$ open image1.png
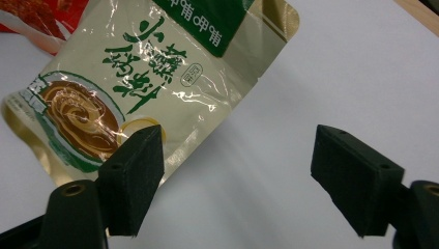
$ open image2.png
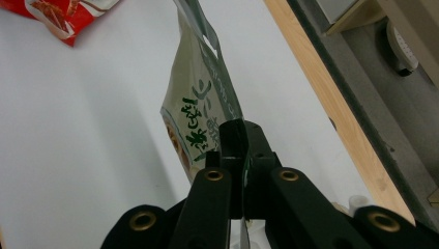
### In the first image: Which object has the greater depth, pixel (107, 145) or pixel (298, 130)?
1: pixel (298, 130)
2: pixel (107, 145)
1: pixel (298, 130)

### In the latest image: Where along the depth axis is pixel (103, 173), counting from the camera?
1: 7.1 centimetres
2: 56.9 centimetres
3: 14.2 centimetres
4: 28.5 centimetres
4: 28.5 centimetres

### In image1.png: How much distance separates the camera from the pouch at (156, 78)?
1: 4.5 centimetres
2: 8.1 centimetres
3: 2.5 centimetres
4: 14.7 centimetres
4: 14.7 centimetres

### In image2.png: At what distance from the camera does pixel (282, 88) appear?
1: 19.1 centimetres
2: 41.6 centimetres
2: 41.6 centimetres

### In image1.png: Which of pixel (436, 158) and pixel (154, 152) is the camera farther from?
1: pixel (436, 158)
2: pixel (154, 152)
1: pixel (436, 158)

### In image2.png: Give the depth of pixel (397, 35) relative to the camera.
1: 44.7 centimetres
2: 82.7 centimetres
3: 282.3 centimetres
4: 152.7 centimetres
4: 152.7 centimetres

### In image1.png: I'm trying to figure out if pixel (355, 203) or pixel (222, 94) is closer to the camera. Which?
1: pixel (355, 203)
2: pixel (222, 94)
1: pixel (355, 203)

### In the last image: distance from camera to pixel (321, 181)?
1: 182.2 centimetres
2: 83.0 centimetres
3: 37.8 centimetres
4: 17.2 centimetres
3: 37.8 centimetres

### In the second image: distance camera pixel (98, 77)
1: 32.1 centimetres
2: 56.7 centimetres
1: 32.1 centimetres

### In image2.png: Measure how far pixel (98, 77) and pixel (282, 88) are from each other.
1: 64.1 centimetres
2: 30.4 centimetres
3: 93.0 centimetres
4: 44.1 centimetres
2: 30.4 centimetres

